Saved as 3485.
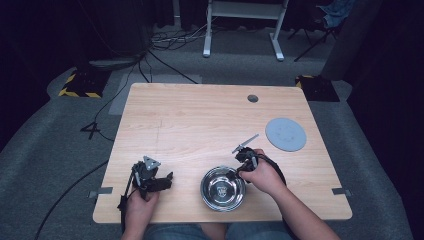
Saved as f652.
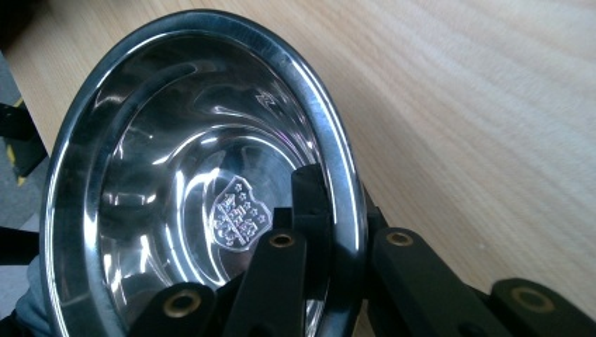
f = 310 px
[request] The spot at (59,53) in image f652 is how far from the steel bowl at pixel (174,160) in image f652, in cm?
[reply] roughly 12.1 cm
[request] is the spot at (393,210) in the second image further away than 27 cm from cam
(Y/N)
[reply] N
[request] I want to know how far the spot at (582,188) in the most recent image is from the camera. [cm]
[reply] roughly 9.9 cm
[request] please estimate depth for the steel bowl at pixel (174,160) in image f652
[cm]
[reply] roughly 17.1 cm
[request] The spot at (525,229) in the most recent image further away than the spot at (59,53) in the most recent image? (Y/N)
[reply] N
